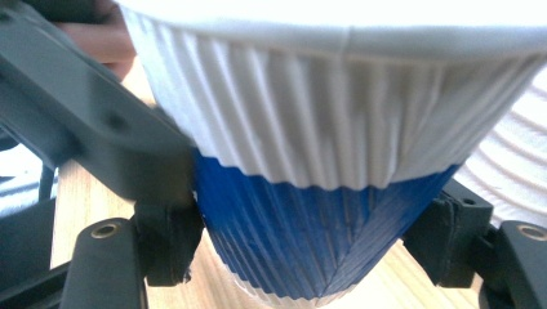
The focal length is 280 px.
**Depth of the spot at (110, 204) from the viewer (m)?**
Close to 0.195 meters.

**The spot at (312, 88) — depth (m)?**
Approximately 0.035 meters.

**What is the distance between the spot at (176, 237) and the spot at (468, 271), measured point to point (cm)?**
Roughly 7.8 centimeters.

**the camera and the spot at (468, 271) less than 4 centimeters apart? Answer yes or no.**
No.

